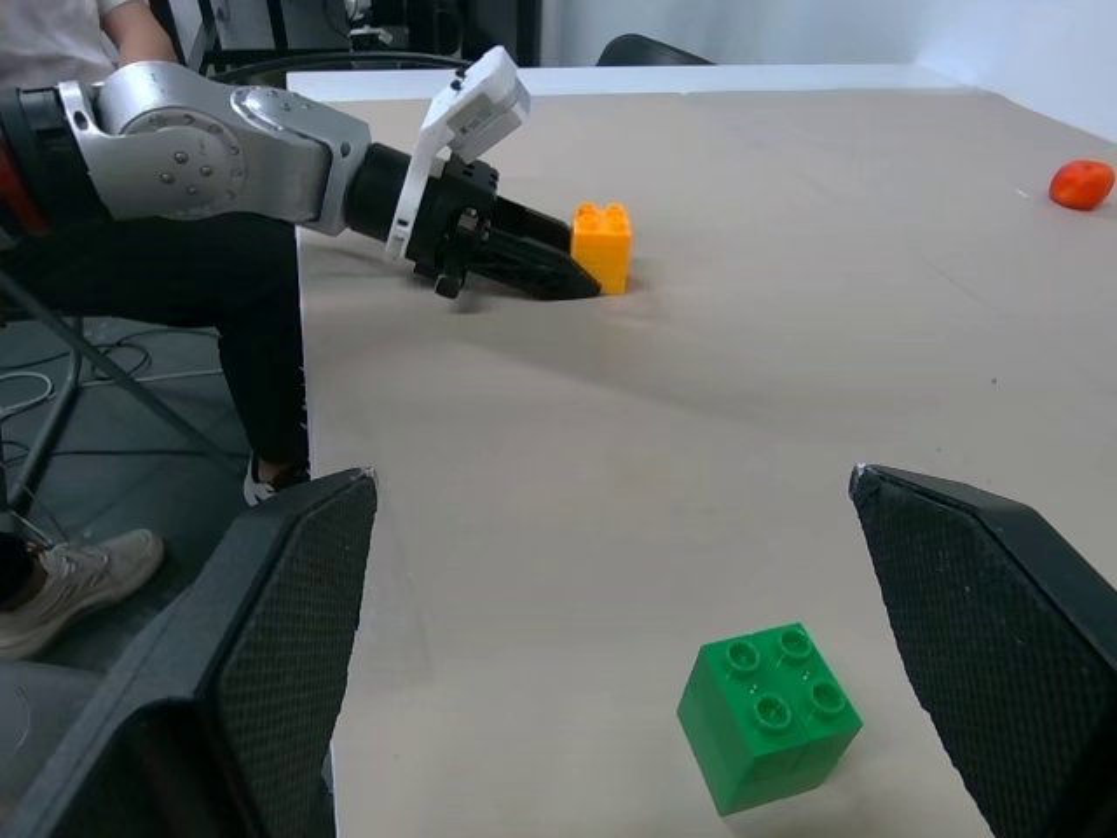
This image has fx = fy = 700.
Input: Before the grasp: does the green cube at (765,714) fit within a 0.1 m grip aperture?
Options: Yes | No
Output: Yes
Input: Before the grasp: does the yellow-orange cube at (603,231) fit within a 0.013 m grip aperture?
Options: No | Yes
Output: No
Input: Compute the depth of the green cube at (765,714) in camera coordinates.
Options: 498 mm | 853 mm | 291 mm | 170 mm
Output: 170 mm
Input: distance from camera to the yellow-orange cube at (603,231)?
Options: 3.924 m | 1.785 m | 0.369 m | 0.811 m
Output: 0.369 m
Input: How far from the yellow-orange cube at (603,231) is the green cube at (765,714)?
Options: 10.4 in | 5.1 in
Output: 10.4 in
